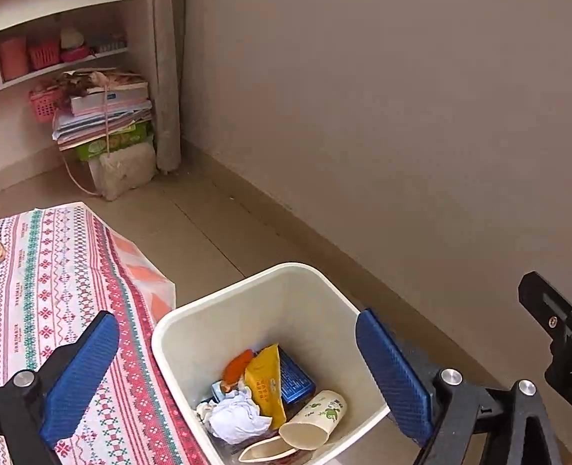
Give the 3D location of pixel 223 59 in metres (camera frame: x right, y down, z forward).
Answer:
(-0.155, -0.474, 0.734)

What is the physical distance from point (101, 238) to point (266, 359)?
1.080ft

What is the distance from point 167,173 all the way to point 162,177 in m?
0.03

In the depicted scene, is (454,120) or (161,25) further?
(161,25)

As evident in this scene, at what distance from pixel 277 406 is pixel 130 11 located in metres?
1.14

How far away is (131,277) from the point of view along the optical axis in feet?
1.33

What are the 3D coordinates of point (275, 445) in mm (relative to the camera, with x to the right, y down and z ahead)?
(-3, 304, 366)

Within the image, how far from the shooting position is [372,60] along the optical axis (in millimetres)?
462

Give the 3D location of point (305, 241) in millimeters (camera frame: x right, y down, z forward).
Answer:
(49, 23, 777)

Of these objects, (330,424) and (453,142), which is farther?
(453,142)

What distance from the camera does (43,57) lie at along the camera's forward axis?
0.66 metres

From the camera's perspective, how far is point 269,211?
2.757 feet

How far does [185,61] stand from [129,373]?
951mm

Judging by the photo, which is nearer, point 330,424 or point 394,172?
point 330,424

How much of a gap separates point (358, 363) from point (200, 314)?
0.678 feet

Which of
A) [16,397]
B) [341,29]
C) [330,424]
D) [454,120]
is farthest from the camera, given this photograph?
[341,29]

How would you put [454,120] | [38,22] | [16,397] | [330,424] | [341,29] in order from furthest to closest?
1. [38,22]
2. [341,29]
3. [454,120]
4. [330,424]
5. [16,397]

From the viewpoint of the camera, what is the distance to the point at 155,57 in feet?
2.41

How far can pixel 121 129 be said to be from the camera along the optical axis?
795 millimetres

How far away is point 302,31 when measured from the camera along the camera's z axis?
531 mm

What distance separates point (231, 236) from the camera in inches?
32.20

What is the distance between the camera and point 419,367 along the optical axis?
3.02 inches

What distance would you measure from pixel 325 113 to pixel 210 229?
44.7 centimetres
